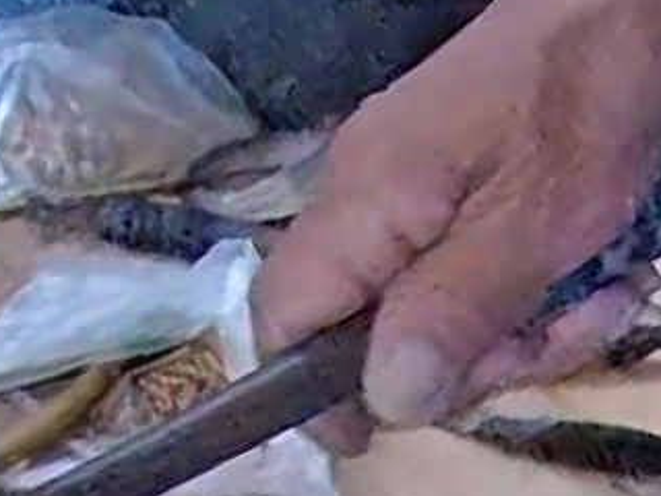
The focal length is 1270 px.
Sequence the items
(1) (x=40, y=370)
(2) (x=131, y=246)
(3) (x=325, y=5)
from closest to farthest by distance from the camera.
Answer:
(1) (x=40, y=370)
(2) (x=131, y=246)
(3) (x=325, y=5)

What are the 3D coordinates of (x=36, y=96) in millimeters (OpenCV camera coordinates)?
(-156, -81, 663)

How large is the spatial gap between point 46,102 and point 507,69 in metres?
0.441

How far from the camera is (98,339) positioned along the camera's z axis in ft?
1.743

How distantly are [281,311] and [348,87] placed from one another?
0.482 metres

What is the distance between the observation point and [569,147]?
26.7 cm

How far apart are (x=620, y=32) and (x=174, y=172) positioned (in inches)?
17.42

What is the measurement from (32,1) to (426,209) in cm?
53.1

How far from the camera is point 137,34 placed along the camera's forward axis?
2.368ft

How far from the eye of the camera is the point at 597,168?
0.268 metres

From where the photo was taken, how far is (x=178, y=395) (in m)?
0.551

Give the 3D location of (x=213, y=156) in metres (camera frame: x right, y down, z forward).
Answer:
(-0.065, -0.051, 0.705)

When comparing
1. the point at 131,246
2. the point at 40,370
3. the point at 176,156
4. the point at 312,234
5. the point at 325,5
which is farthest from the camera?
the point at 325,5

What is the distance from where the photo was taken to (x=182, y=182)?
0.691 metres

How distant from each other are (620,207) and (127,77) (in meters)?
0.479

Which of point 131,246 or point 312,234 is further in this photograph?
point 131,246

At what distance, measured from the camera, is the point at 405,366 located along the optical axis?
0.268m

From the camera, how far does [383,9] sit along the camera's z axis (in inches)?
30.35

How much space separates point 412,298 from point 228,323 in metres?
0.275

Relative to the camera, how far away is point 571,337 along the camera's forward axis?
301 mm

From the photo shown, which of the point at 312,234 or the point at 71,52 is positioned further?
the point at 71,52

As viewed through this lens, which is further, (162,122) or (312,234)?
(162,122)

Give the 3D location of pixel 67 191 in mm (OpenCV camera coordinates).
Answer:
(-139, -30, 660)
